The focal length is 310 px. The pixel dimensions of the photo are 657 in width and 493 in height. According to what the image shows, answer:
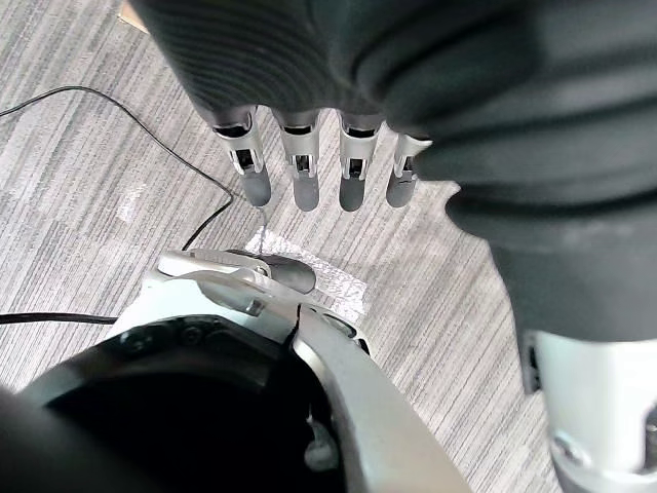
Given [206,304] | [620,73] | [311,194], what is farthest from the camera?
[311,194]

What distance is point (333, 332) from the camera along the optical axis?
0.359 ft

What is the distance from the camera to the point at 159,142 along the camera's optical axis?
0.569m

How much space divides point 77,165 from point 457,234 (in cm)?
72.4

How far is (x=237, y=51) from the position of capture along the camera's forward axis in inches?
2.62

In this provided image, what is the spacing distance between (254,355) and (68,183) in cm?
69.3

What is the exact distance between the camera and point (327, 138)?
0.602 meters

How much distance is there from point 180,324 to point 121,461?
0.215 feet

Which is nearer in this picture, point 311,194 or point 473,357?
point 311,194

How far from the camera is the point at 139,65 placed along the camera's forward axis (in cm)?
55.1

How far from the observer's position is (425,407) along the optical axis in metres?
0.611

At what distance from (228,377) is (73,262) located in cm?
66.9

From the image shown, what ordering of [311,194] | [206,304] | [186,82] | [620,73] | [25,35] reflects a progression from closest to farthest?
[620,73]
[186,82]
[206,304]
[311,194]
[25,35]

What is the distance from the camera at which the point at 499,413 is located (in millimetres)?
617

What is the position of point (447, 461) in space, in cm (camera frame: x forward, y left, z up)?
(7.8, -2.8, -5.1)

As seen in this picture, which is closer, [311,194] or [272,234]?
[311,194]

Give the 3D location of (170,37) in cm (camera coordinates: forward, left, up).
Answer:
(6.6, 3.5, 4.6)

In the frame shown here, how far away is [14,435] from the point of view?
0.068m

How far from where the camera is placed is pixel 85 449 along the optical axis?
82 millimetres

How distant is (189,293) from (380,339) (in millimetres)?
519

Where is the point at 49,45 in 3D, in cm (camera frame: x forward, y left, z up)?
(54.0, 51.1, 37.4)

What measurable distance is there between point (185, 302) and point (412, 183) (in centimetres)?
11.3

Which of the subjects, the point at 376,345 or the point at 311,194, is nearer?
the point at 311,194
